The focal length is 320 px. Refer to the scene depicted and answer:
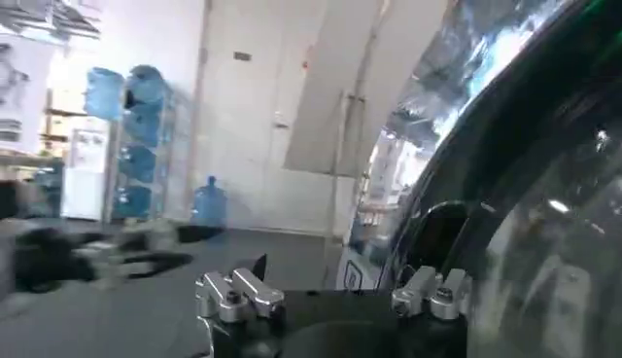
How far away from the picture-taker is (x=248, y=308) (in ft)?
0.450

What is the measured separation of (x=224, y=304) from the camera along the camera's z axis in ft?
0.429

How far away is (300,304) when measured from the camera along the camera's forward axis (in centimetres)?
15.2

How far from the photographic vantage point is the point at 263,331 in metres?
0.131
